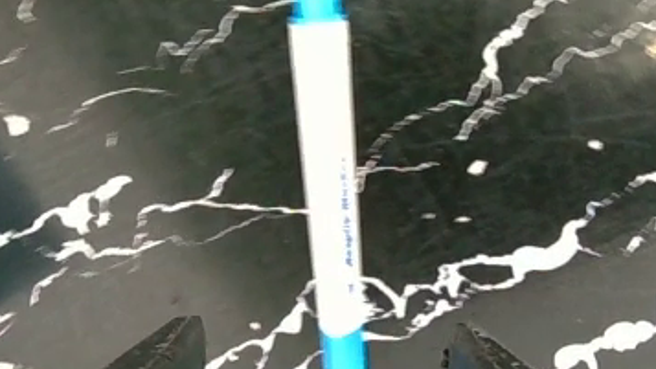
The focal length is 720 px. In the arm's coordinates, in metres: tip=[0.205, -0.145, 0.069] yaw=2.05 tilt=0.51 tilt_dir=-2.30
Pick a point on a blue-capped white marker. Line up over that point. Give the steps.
Blue-capped white marker: pixel (320, 32)
Spot straight below the gripper: (371, 239)
Offset right in the picture ≈ -0.012 m
Offset up in the picture ≈ 0.057 m
Picture right, in the arm's axes = (cos(yaw), sin(yaw)) = (cos(2.05), sin(2.05)) = (-0.461, 0.887)
Picture up, in the arm's axes = (-sin(yaw), cos(yaw)) = (-0.887, -0.461)
Move = offset right × picture right + offset up × picture up = -0.012 × (-0.461, 0.887) + 0.057 × (-0.887, -0.461) = (-0.045, -0.037) m
New position = tip + move = (0.205, -0.145) + (-0.045, -0.037) = (0.160, -0.182) m
Distance to move = √((-0.045)² + (-0.037)²) = 0.058 m
Already lined up (within 0.02 m)? 0.058 ≥ 0.02, so no
